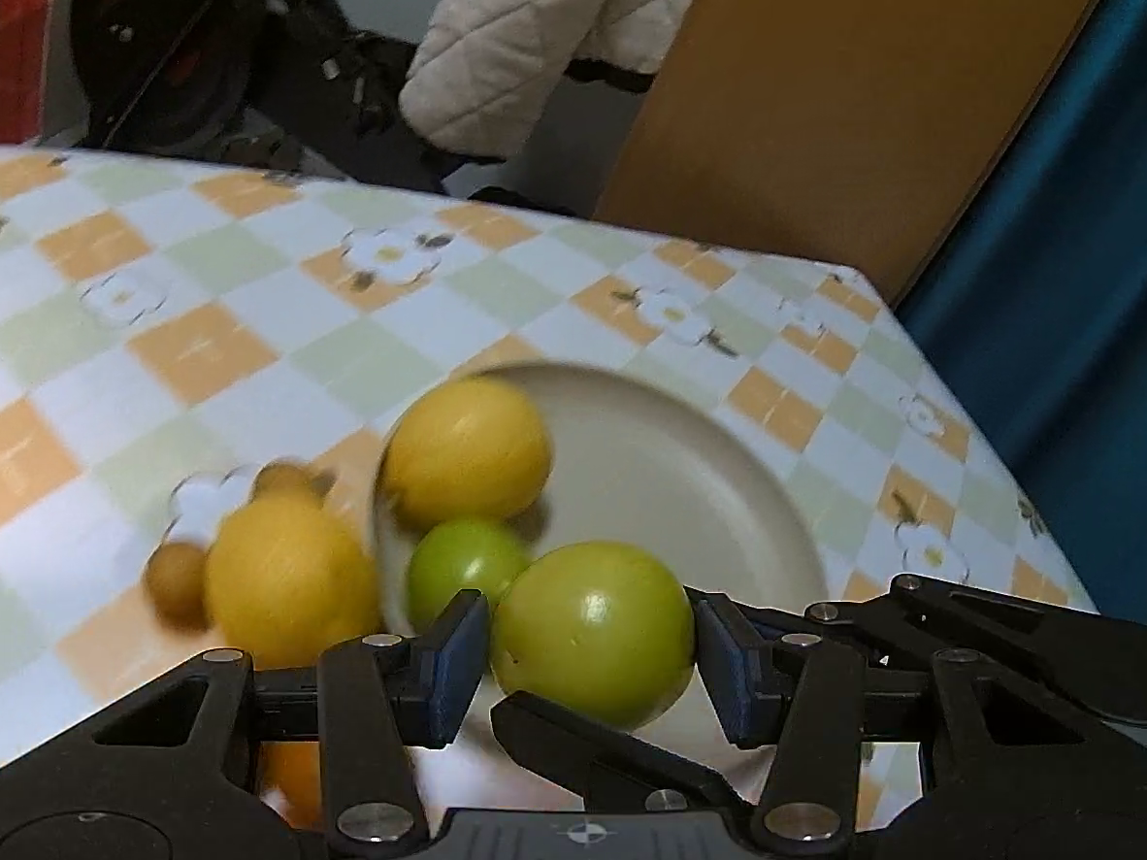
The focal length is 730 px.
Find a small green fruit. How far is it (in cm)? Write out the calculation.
Position in the image: (466, 568)
Endpoints: (405, 587), (525, 543)
Size in pixels = sqrt((525 - 405)**2 + (587 - 543)**2) = 128 px
True size ~ 4.2 cm
Depth = focal length * true size / size in pixels = 730 * 4.2 / 128 = 24.0 cm
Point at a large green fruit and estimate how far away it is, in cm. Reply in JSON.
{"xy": [594, 631], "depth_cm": 14.8}
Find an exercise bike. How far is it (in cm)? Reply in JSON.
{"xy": [170, 5], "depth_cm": 87.8}
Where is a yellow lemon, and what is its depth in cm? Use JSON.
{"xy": [471, 451], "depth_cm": 25.3}
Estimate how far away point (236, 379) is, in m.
0.298
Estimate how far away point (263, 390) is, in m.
0.300
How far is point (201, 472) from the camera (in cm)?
26.0
